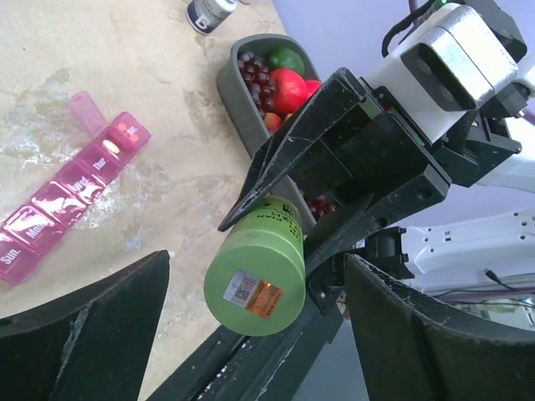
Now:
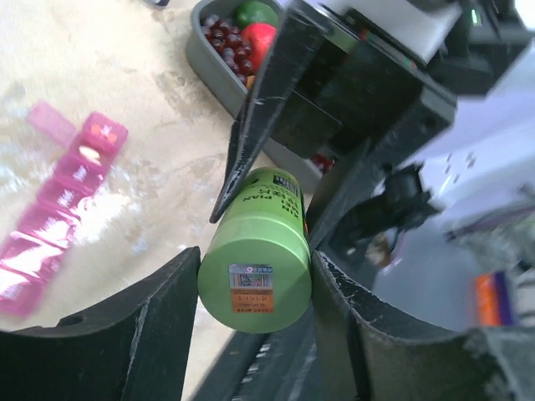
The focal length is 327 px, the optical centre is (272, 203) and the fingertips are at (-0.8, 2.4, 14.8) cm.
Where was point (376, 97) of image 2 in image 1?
[387, 161]
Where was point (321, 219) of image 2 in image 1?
[316, 252]
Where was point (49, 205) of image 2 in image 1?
[63, 185]
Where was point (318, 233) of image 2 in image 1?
[311, 263]
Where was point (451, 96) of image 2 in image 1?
[447, 176]
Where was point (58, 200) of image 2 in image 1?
[72, 182]
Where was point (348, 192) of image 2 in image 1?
[345, 234]
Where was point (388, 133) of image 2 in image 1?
[390, 193]
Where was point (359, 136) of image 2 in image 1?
[364, 190]
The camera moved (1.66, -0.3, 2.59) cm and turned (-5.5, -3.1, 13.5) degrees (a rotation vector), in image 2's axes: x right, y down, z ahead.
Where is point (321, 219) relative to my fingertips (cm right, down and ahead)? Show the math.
In image 1: (316, 252)
Lens distortion: small
Corrected for the turn = (316, 252) rotated by (5.5, 3.1, -13.5) degrees = (340, 207)
Shift in x = 340 - 321 = 19 px
Pixels from centre = 340 - 272 = 68 px
Depth = (focal length * move right - pixels from centre * move ahead) / shift = (327 * 1.66 - 68 * 2.59) / 19 = (542.82 - 176.12) / 19 = 366.7 / 19 = 19.3 cm
Right of the camera = (x - centre x) * depth / focal length = (321 - 272) * 19.3 / 327 = 2.9 cm
Down from the camera = (y - centre y) * depth / focal length = (219 - 203) * 19.3 / 327 = 0.9 cm
From the fingertips = (right, down, depth) - fingertips = (2.9, 0.9, 19.3) - (-0.8, 2.4, 14.8) = (3.7, -1.5, 4.5) cm
If I closed now, would that point be between the fingertips? no
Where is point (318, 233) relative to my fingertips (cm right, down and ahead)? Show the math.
In image 1: (311, 263)
Lens distortion: small
Corrected for the turn = (311, 263) rotated by (5.5, 3.1, -13.5) degrees = (338, 219)
Shift in x = 338 - 318 = 20 px
Pixels from centre = 338 - 272 = 66 px
Depth = (focal length * move right - pixels from centre * move ahead) / shift = (327 * 1.66 - 66 * 2.59) / 20 = (542.82 - 170.94) / 20 = 371.88 / 20 = 18.6 cm
Right of the camera = (x - centre x) * depth / focal length = (318 - 272) * 18.6 / 327 = 2.6 cm
Down from the camera = (y - centre y) * depth / focal length = (233 - 203) * 18.6 / 327 = 1.7 cm
From the fingertips = (right, down, depth) - fingertips = (2.6, 1.7, 18.6) - (-0.8, 2.4, 14.8) = (3.4, -0.7, 3.8) cm
If I closed now, would that point be between the fingertips? no
